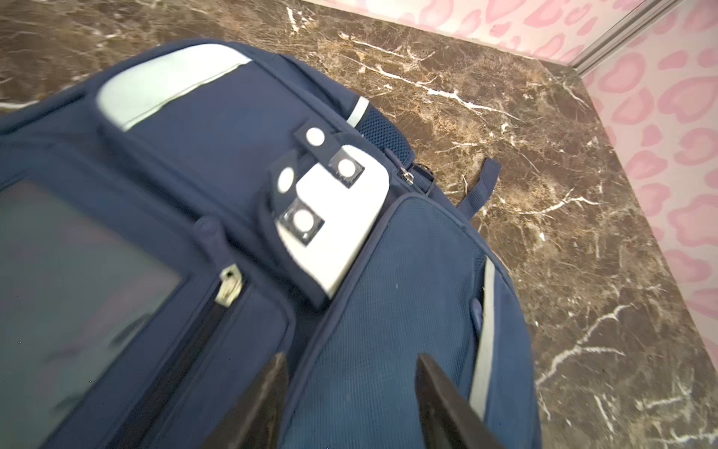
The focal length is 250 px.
If this photo were printed mirror-reversed across a two-page spread, which page would the blue strap at x=472, y=203 be on, left or right?
left
With pixel x increasing to the right, is the blue strap at x=472, y=203's x-coordinate minus the image centre's x negative or positive?
positive
